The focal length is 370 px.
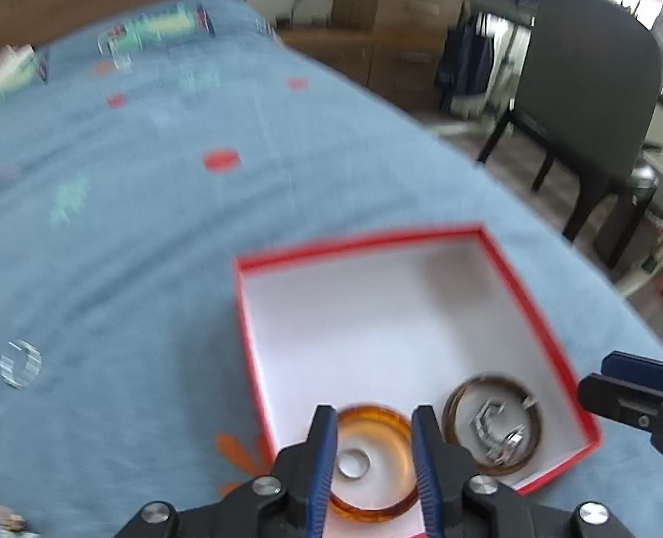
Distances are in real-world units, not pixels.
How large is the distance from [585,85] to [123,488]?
1.065 metres

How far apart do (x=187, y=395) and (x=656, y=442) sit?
0.855ft

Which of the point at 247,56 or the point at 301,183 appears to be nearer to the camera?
the point at 301,183

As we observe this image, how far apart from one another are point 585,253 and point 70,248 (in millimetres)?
1460

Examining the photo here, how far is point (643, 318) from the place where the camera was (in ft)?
3.135

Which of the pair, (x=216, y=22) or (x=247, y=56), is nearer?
(x=247, y=56)

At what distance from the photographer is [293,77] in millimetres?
669

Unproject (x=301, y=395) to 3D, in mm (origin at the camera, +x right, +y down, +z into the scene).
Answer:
(-21, 83, 233)

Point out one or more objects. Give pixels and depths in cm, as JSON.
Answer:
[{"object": "red box", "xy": [356, 251], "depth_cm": 28.4}]

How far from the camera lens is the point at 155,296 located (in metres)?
0.277

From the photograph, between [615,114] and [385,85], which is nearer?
[615,114]

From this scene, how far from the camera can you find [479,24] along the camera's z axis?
136.2 centimetres

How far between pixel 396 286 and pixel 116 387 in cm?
22.8

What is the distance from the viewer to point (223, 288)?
288mm

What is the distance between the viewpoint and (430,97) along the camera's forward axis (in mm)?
1737

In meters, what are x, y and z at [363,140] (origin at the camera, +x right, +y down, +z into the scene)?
(0.038, -0.171, 0.468)

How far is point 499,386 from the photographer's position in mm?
237

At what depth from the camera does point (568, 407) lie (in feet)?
0.690
